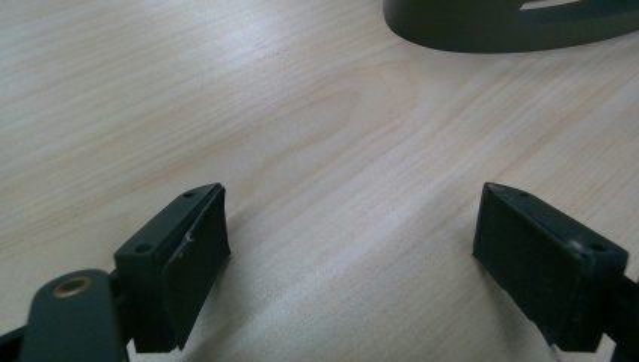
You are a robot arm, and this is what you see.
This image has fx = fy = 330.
From where the picture was taken, pixel column 250, row 338 is about 4.0 inches away.
Pixel column 112, row 26 sits 6.9 inches from the camera.
Measured from the camera, pixel column 38, row 27 sits behind pixel column 445, row 85 by 1.1 inches.
Between pixel column 576, row 49 and pixel column 311, row 139, the greater distance from the camera belongs to pixel column 576, row 49.
